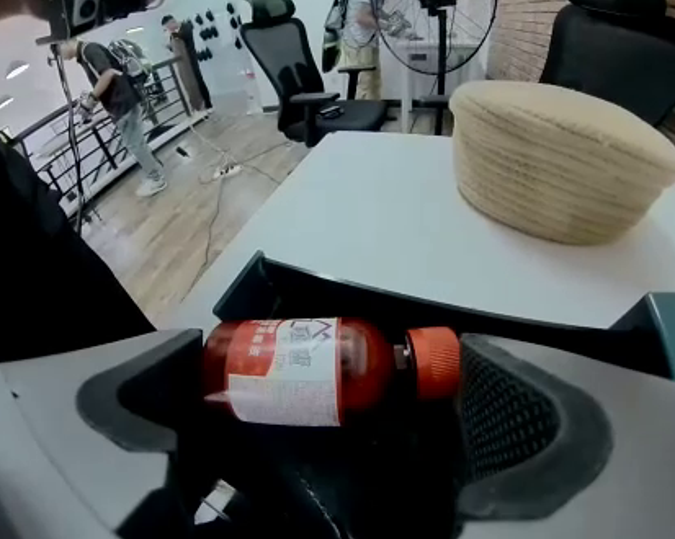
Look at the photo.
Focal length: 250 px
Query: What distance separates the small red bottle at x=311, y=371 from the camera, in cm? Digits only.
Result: 8.1
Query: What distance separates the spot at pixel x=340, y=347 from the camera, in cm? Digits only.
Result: 8.4
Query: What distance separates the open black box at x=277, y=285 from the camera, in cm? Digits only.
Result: 14.9
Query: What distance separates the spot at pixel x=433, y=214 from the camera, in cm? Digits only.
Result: 21.4
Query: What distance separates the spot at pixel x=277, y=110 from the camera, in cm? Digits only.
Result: 272.9
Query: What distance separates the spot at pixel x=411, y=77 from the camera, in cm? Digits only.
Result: 188.7
